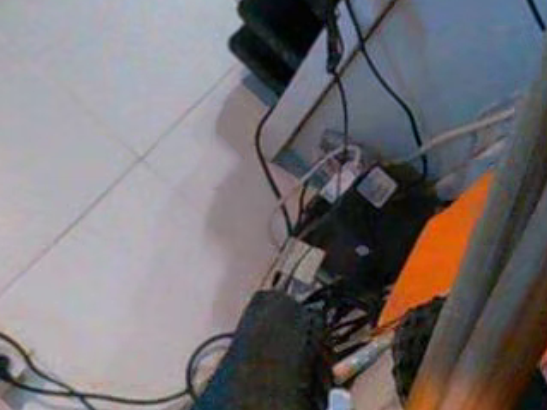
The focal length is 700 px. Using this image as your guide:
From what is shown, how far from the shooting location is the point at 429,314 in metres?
0.086

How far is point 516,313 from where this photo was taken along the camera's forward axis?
0.065 meters

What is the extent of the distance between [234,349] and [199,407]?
0.012m

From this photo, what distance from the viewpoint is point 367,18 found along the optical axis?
2.027 ft

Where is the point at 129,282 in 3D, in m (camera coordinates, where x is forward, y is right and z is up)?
(0.858, -0.177, -0.097)

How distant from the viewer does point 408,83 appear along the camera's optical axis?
65.4 centimetres

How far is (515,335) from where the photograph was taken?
0.065m

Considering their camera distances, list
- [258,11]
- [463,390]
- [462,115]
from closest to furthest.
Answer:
[463,390] < [462,115] < [258,11]

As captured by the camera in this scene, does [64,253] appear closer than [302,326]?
No

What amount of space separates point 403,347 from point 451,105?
0.575m

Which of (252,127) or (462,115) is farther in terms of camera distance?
(252,127)

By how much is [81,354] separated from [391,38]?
0.505m

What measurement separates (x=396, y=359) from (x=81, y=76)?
2.931 ft

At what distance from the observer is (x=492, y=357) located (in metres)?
0.065

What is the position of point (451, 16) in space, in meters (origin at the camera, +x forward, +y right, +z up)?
(0.550, 0.142, 0.149)

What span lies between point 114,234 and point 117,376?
17.6 cm

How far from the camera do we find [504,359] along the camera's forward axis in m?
0.065

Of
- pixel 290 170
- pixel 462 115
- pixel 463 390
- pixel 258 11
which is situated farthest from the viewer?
pixel 290 170

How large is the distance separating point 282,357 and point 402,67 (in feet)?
1.950

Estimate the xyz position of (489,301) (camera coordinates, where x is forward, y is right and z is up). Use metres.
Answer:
(0.068, 0.022, -0.010)

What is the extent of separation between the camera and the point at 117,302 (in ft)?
2.779

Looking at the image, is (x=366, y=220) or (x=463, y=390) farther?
(x=366, y=220)

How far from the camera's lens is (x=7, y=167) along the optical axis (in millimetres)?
866
